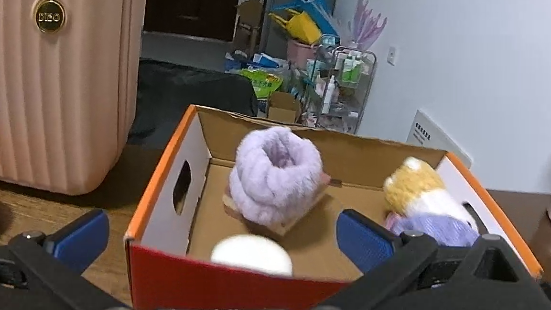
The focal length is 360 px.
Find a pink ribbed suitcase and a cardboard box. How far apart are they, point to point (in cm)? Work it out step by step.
Pink ribbed suitcase: at (6, 46), depth ≈ 24.2 cm
Cardboard box: at (285, 108), depth ≈ 210.0 cm
Offset in the image plane ≈ 53.9 cm
Depth offset = 210.0 - 24.2 = 185.8 cm
Straight-line distance = √(offset in the image plane² + depth offset²) = √(53.9² + 185.8²) = 193.5 cm
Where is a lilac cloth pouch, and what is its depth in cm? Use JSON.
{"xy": [444, 229], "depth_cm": 19.7}
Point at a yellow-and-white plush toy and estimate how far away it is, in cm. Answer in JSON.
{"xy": [415, 190], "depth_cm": 29.7}
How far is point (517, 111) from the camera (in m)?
0.738
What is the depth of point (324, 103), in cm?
189.7
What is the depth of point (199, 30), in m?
4.545
